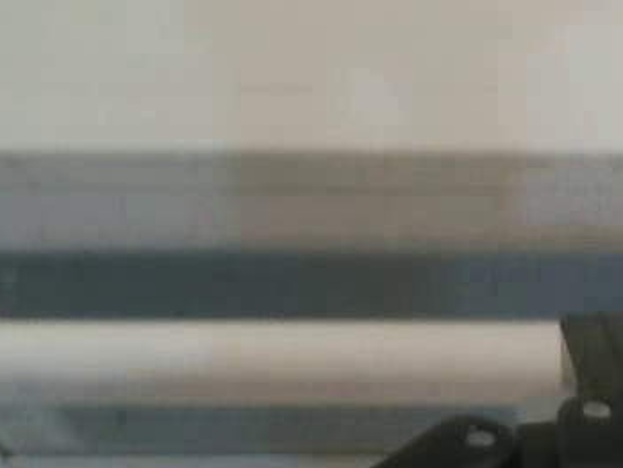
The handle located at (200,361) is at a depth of 0.270 m.
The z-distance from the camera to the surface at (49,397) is 0.281 m.
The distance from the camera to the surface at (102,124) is 0.291 m.
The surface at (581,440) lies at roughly 0.126 m from the camera.
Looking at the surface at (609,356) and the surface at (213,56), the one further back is the surface at (213,56).
